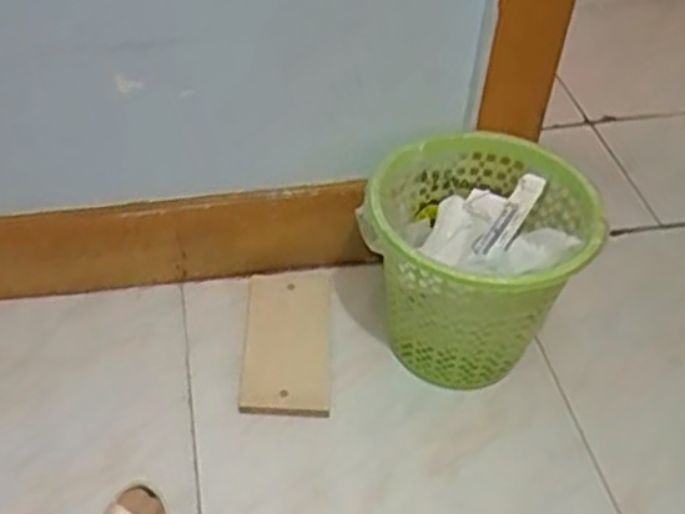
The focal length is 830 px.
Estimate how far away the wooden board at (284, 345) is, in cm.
118.2
